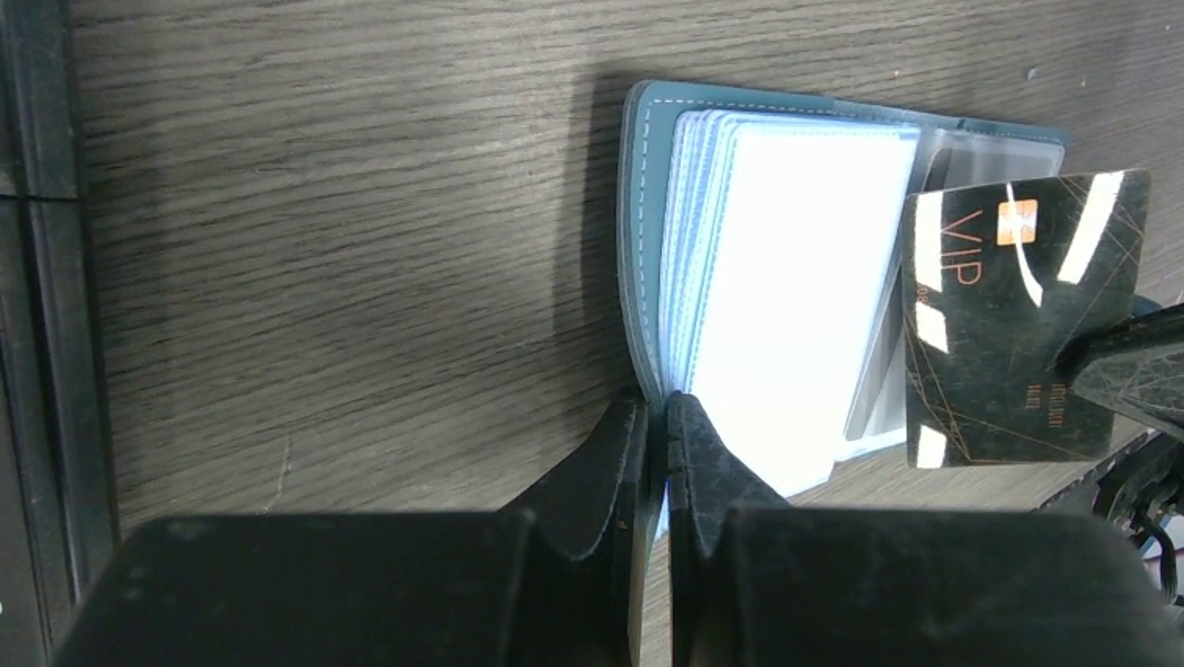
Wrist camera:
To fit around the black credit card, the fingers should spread 6 centimetres.
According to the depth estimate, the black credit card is 17 centimetres from the camera.
